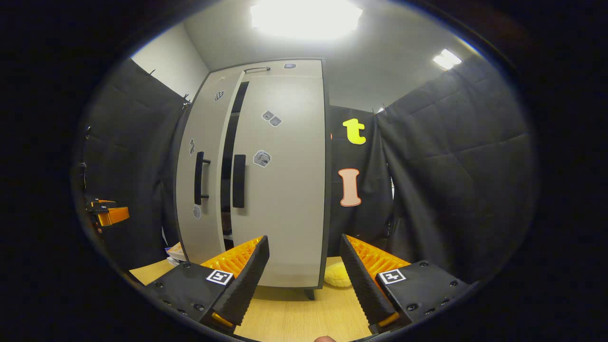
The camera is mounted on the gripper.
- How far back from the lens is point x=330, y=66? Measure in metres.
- 1.210 metres
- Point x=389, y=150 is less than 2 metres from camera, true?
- yes
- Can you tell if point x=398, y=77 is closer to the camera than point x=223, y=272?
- no
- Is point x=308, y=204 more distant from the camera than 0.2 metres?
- yes
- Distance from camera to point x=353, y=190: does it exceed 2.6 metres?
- no
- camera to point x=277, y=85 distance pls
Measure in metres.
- 0.418 metres
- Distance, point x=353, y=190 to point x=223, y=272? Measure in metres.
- 1.107 metres
